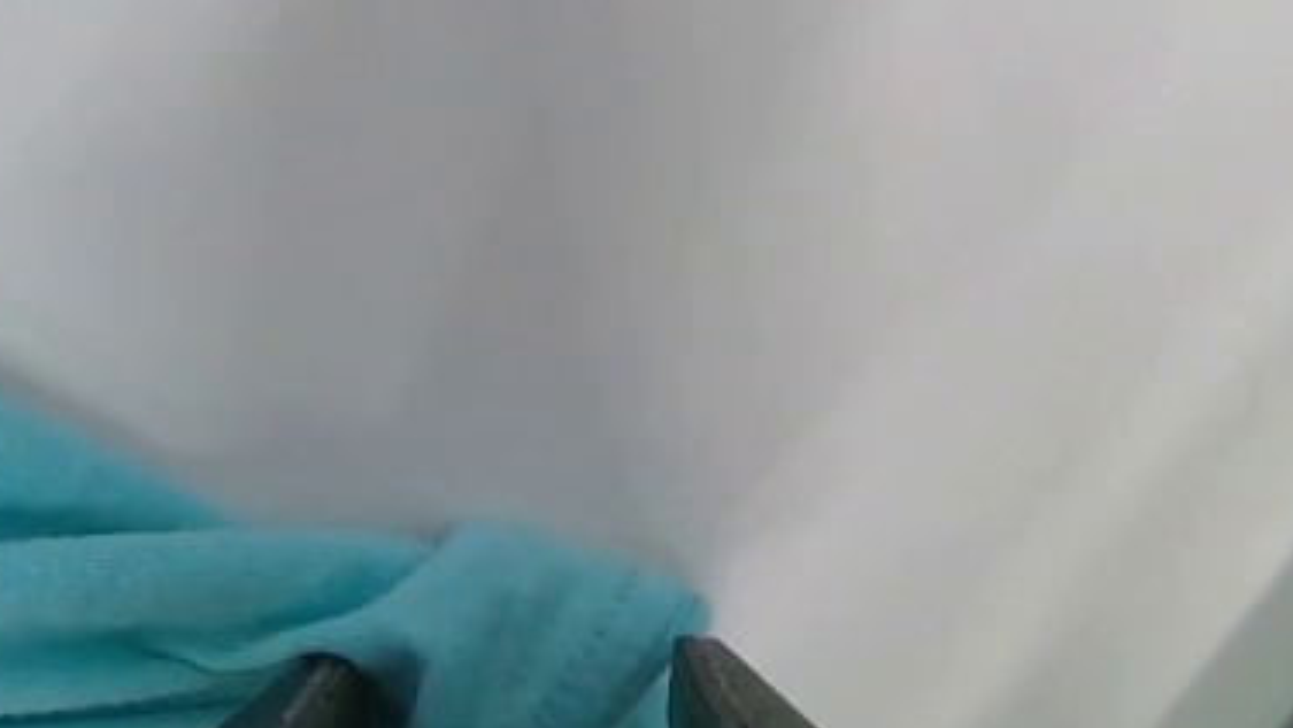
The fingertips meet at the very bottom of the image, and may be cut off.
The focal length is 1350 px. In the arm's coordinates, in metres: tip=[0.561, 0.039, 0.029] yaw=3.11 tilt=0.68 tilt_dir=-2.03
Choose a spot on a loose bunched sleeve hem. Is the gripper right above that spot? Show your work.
Loose bunched sleeve hem: pixel (518, 653)
Spot straight below the gripper: (504, 712)
Offset right in the image ≈ 0.002 m
Offset up in the image ≈ 0.007 m
Image right, in the arm's axes = (cos(yaw), sin(yaw)) = (cos(3.11), sin(3.11)) = (-1.000, 0.032)
Image up, in the arm's axes = (-sin(yaw), cos(yaw)) = (-0.032, -1.000)
Move = offset right × image right + offset up × image up = 0.002 × (-1.000, 0.032) + 0.007 × (-0.032, -1.000) = (-0.002, -0.007) m
Target = tip + move = (0.561, 0.039) + (-0.002, -0.007) = (0.559, 0.032) m
Distance to move = √((-0.002)² + (-0.007)²) = 0.007 m
Lined up (within 0.02 m)? 0.007 < 0.02, so yes
